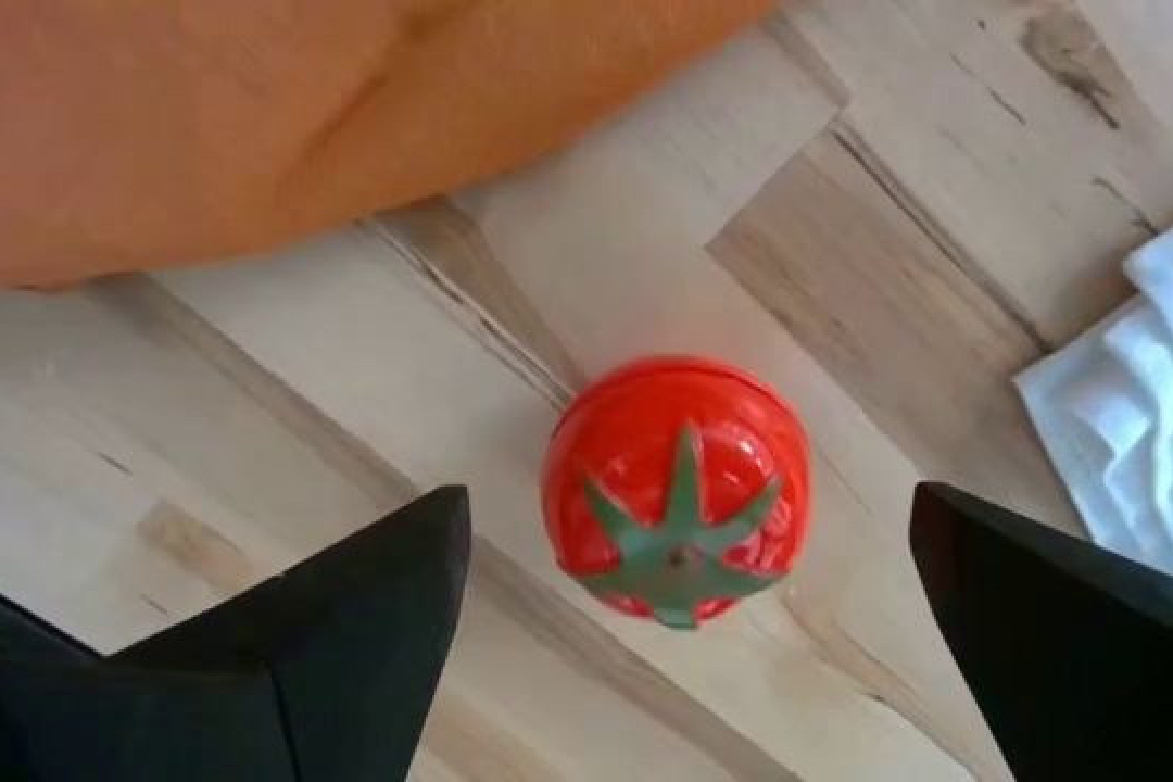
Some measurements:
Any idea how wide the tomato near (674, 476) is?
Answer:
about 4.9 centimetres
